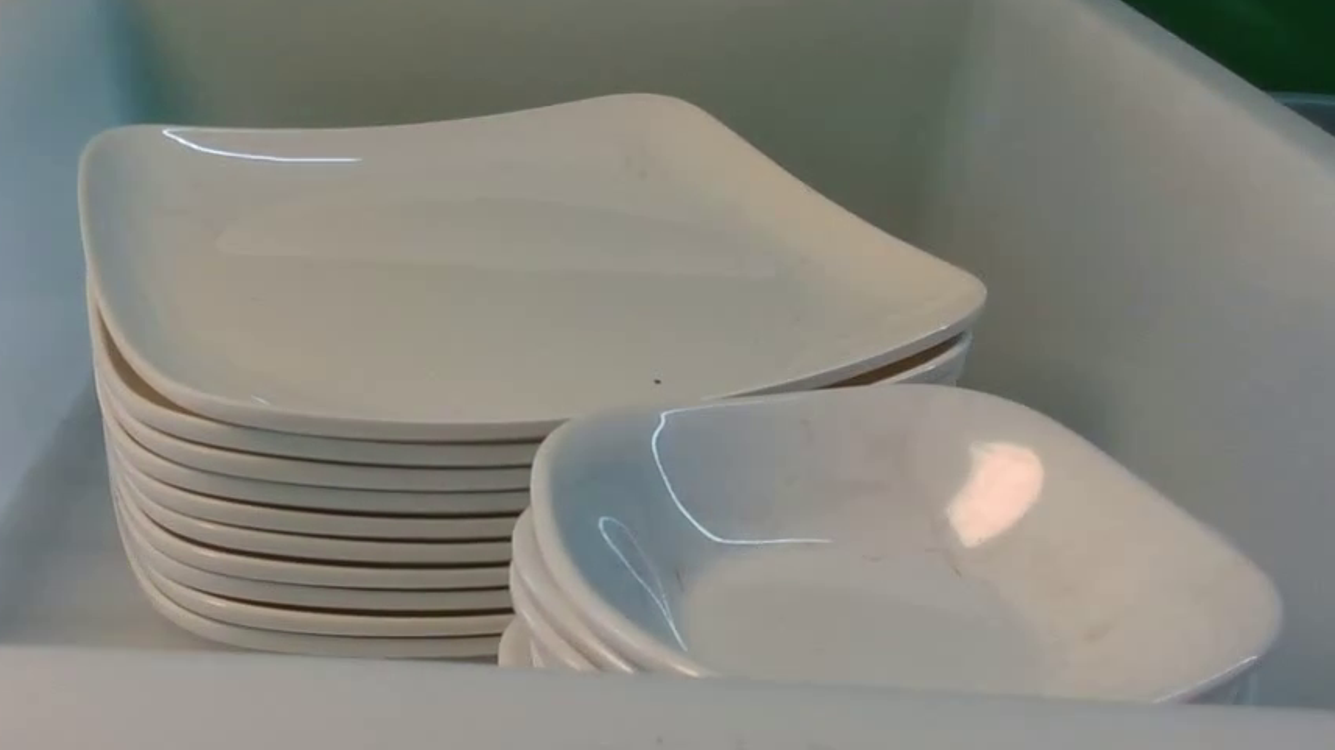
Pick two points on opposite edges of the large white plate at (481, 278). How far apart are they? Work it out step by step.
Actual size ≈ 24.5 cm
Edge pixels: (98, 297), (908, 246)
Size in pixels = √((908 - 98)² + (297 - 246)²) = 812 px
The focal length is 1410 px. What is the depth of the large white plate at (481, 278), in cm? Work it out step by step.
Distance = focal length · actual size / size in pixels = 1410 · 24.5 / 812 = 42.5 cm
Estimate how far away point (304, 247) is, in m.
0.489
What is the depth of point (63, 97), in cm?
52.3
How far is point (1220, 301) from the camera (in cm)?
35.6
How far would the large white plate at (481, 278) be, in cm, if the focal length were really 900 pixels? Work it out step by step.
Distance = focal length · actual size / size in pixels = 900 · 24.5 / 812 = 27.2 cm
